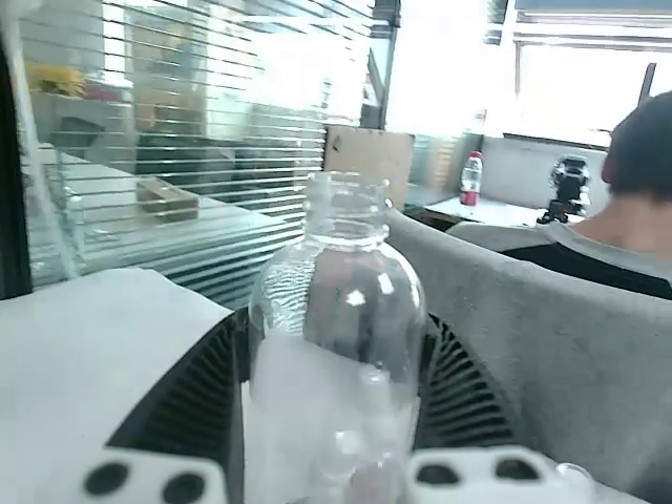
* **nearer of pixel (618, 56) and pixel (25, 223):** Pixel (25, 223).
* **nearer of pixel (330, 312) and pixel (264, 180):** Pixel (330, 312).
* **nearer of pixel (503, 245) and pixel (130, 448):** Pixel (130, 448).
* **Distance (pixel (330, 312), pixel (264, 180)):** 83.4cm.
* **range to pixel (639, 345):** 43.2cm.
* **Euclidean distance pixel (25, 223) to pixel (639, 345):** 65.6cm.
